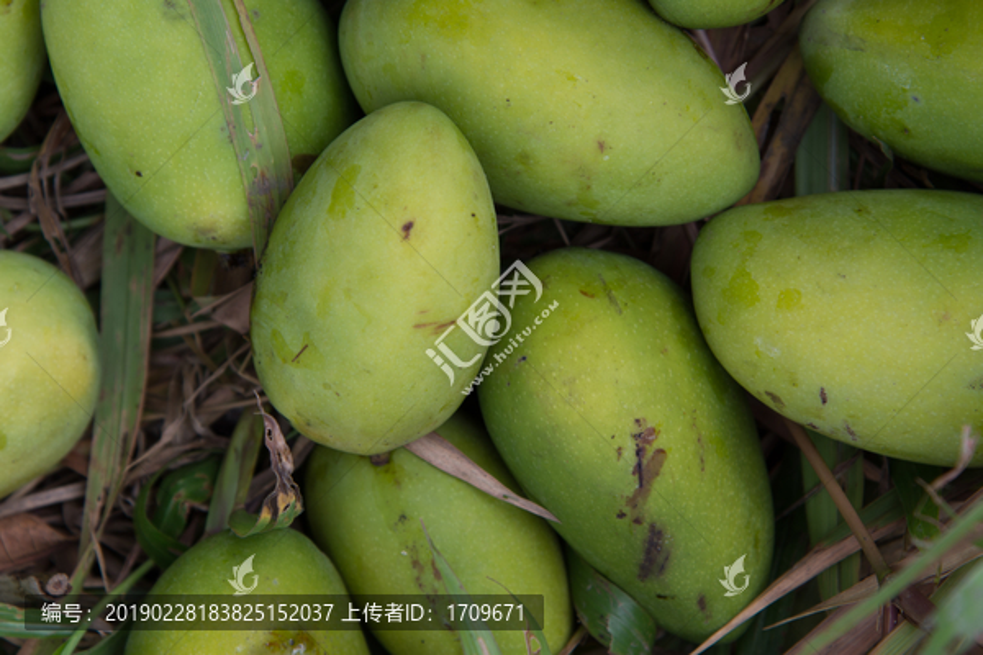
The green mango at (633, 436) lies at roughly 259 mm from the camera.
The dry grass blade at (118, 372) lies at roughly 309 mm from the camera.
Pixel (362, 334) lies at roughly 239 mm from the camera.
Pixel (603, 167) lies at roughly 259 mm from the camera.
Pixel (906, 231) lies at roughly 251 mm from the camera.
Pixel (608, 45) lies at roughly 256 mm from the camera.
